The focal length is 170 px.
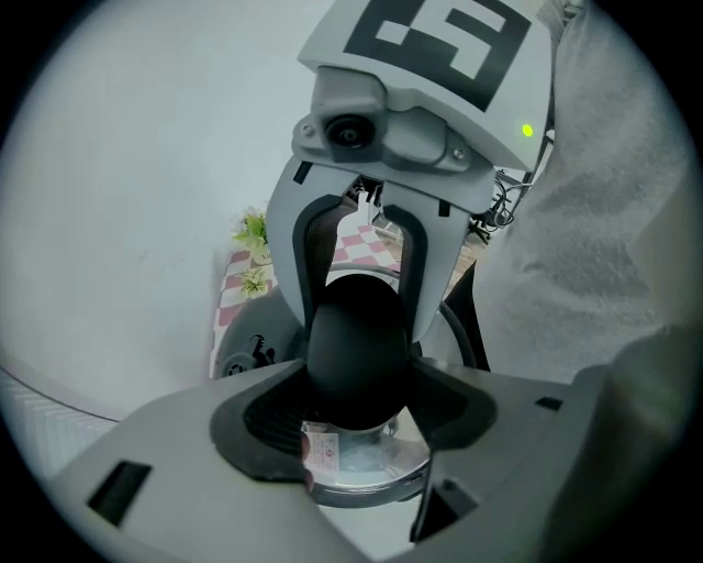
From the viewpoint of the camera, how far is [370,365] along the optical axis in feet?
0.267

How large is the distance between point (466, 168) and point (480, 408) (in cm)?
11.0

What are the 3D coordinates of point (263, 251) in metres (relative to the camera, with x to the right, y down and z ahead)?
(-0.283, -0.087, 0.484)

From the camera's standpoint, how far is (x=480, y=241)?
2086 mm

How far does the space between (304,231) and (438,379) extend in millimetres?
110

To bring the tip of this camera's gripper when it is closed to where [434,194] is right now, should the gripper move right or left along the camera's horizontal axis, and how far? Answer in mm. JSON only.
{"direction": "right", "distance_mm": 39}

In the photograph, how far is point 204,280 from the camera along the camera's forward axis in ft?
1.597

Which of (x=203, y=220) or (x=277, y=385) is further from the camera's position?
(x=203, y=220)

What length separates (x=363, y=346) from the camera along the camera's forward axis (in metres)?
0.088

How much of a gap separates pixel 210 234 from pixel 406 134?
64.9 cm

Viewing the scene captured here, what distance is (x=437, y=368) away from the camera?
68 millimetres

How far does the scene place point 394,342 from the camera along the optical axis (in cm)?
9.0

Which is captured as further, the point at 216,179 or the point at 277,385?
the point at 216,179

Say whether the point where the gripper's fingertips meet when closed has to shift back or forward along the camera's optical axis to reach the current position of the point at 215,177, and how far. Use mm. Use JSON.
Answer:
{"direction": "forward", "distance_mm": 276}

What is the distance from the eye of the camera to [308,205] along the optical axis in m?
0.097

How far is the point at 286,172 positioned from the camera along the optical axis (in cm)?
9.4

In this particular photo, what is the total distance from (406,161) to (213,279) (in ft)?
2.346

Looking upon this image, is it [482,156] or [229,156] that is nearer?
[482,156]

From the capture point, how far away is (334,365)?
3.21 inches

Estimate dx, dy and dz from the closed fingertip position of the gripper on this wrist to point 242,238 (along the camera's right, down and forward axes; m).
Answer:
(-0.306, -0.164, 0.283)

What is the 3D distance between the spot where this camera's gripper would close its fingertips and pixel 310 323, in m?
0.046

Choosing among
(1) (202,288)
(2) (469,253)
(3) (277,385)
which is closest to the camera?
(3) (277,385)

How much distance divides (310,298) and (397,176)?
0.097 metres

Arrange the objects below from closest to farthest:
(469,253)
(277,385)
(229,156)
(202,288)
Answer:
(277,385) < (229,156) < (202,288) < (469,253)

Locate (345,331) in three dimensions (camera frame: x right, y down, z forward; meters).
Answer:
(-0.004, 0.031, 0.093)

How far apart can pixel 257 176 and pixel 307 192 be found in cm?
63.4

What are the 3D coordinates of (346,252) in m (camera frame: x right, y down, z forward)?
(-0.021, -0.092, 0.571)
